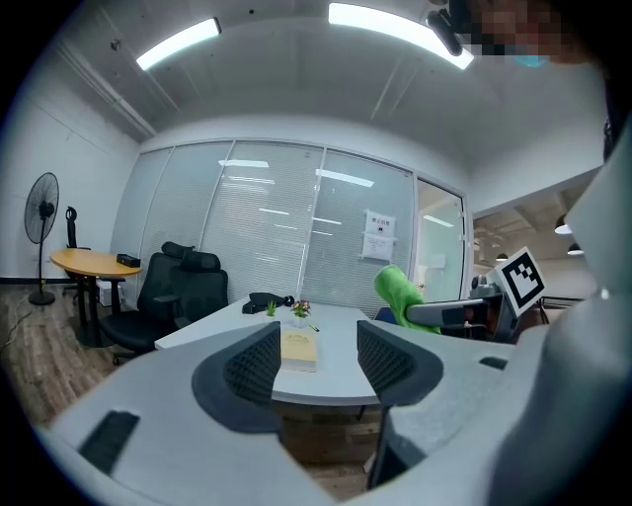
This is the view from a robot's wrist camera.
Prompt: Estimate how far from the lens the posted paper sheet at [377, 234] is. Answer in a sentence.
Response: In this image, the depth of the posted paper sheet at [377, 234] is roughly 1.40 meters.

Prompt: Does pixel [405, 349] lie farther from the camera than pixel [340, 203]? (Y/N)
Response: N

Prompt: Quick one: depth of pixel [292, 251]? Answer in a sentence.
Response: Measured from the camera, pixel [292, 251] is 1.34 meters away.

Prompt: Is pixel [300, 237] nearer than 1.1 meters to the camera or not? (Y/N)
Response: N

